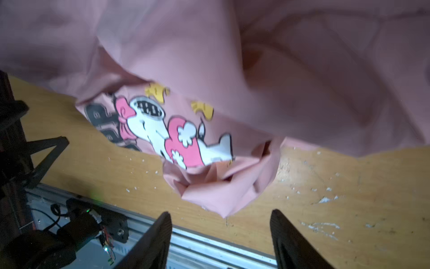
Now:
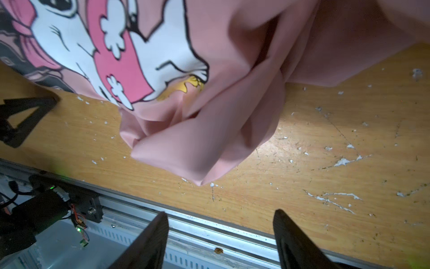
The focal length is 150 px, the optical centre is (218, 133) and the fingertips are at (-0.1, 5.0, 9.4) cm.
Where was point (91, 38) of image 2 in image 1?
[168, 132]
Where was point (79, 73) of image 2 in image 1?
[147, 140]
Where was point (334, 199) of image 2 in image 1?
[321, 228]
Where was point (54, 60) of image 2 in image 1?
[134, 134]
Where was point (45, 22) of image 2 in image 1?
[137, 118]
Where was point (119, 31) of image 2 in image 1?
[190, 136]
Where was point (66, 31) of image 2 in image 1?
[150, 123]
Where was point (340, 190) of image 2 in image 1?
[325, 221]
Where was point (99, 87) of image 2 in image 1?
[160, 150]
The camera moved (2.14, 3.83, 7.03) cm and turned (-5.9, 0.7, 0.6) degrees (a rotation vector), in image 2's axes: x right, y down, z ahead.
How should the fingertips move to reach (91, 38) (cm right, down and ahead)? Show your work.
Match in image 1: (168, 132)
Lens distortion: small
With the camera's turn undone = (168, 132) rotated by (5.9, -0.7, -0.6) degrees = (166, 117)
Shift in y = 117 - 38 = 79 px
Pixels from centre = 117 - 133 = -16 px
Depth = (focal length * move down - pixels from centre * move ahead) / shift = (150 * 3.83 - (-16) * 7.03) / 79 = (574.5 - (-112.48)) / 79 = 686.98 / 79 = 8.7 cm
Right of the camera: about -7.4 cm
Down from the camera: about -5.1 cm
Offset = (right, down, depth) - fingertips = (-7.4, -5.1, 8.7) - (-0.1, 5.0, 9.4) = (-7.3, -10.1, -0.7) cm
Is that point where the fingertips would close? no
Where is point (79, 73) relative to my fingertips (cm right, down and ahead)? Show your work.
Match in image 1: (147, 140)
Lens distortion: small
With the camera's turn undone = (147, 140) rotated by (5.9, -0.7, -0.6) degrees = (145, 125)
Shift in x = 145 - 79 = 66 px
Pixels from centre = 145 - 218 = -73 px
Depth = (focal length * move right - pixels from centre * move ahead) / shift = (150 * 2.14 - (-73) * 7.03) / 66 = (321 - (-513.19)) / 66 = 834.19 / 66 = 12.6 cm
Right of the camera: about -11.7 cm
Down from the camera: about -4.7 cm
Offset = (right, down, depth) - fingertips = (-11.7, -4.7, 12.6) - (-0.1, 5.0, 9.4) = (-11.6, -9.7, 3.2) cm
Is that point where the fingertips would close? no
